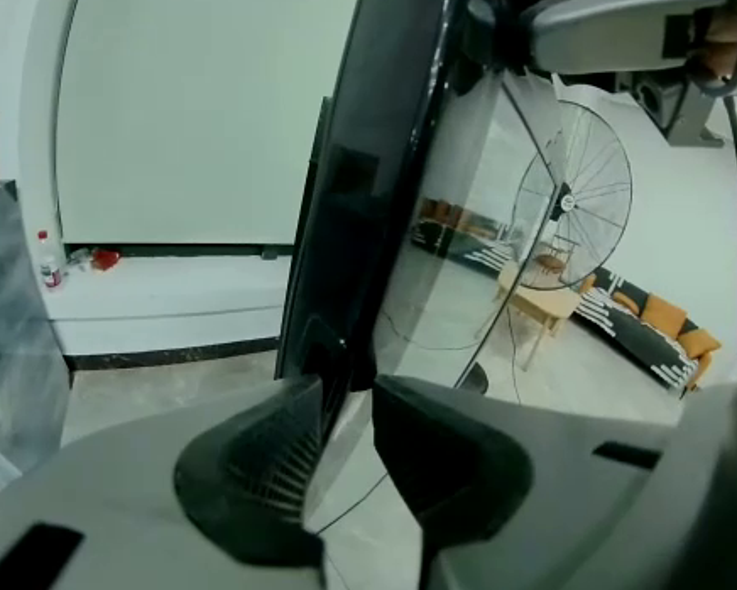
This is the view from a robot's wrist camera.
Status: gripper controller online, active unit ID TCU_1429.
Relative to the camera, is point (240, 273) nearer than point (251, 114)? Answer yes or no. No
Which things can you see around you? Glossy black panel, bottle, sofa, cushions, wooden table, round wire-spoked object, cables
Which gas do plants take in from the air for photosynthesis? Carbon dioxide
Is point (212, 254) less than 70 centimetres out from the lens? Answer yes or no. No
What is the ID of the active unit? TCU_1429
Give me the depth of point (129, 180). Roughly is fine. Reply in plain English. The estimated depth of point (129, 180) from the camera is 62 centimetres.
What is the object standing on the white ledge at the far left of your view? It is a clear plastic bottle with a red cap.
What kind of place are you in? An indoor room with white walls
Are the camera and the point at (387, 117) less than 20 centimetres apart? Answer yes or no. Yes
